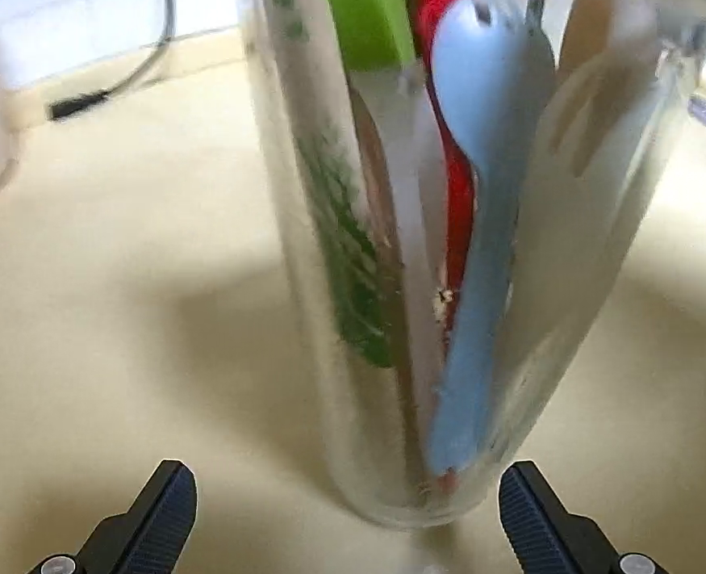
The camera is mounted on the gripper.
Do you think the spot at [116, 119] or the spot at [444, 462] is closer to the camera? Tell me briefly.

Should be the spot at [444, 462].

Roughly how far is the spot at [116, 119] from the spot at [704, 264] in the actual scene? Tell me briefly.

Around 19.6 inches.

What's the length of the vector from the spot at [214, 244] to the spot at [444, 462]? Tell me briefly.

Looks like 7.2 inches.

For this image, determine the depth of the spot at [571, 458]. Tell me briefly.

Around 6.4 inches.

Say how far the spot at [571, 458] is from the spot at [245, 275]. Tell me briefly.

Roughly 6.6 inches.

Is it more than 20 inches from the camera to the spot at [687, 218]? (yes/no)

No

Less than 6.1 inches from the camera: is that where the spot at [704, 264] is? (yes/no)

No

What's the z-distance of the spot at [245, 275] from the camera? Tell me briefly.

I'd estimate 9.5 inches.

